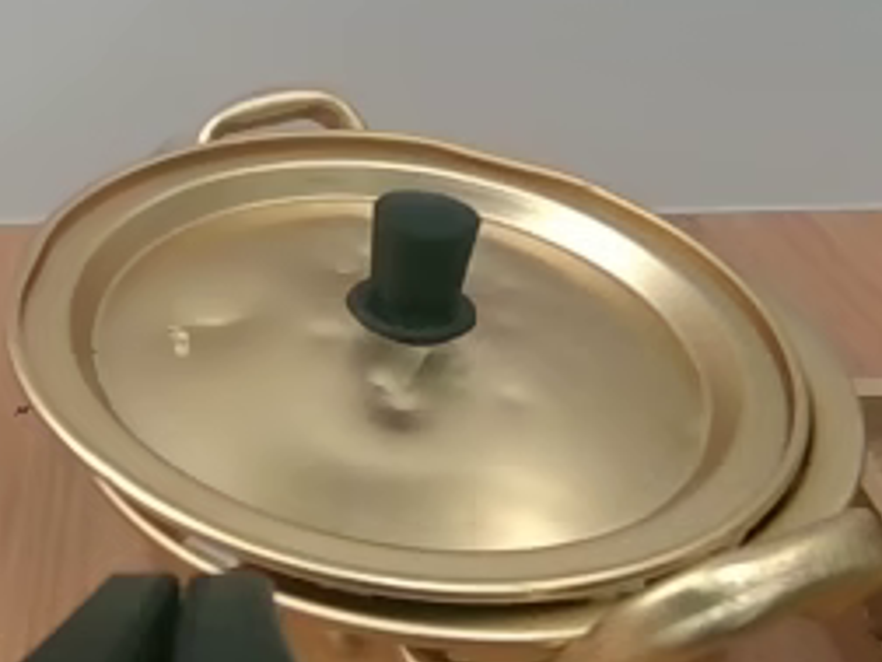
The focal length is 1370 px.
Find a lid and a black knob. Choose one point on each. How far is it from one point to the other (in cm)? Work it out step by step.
Lid: pixel (474, 387), depth ≈ 27.3 cm
Black knob: pixel (414, 299), depth ≈ 28.2 cm
Offset in the image plane ≈ 2.1 cm
Depth offset = 28.2 - 27.3 = 0.9 cm
Straight-line distance = √(offset in the image plane² + depth offset²) = √(2.1² + 0.9²) = 2.3 cm
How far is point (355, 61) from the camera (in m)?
0.47
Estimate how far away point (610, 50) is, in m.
0.48
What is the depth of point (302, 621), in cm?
23.0
